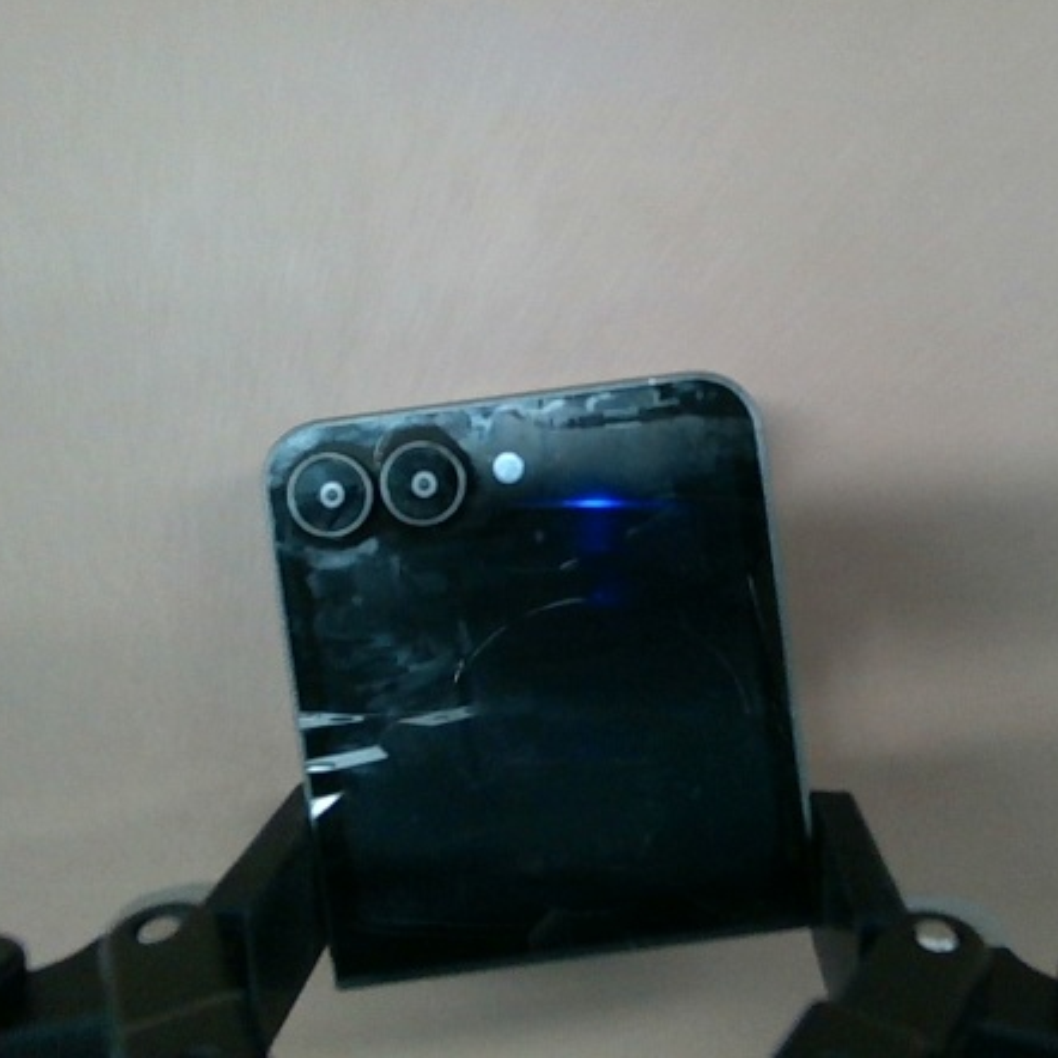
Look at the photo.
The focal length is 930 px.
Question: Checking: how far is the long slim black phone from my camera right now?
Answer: 129 mm

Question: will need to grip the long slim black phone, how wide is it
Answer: 68 mm

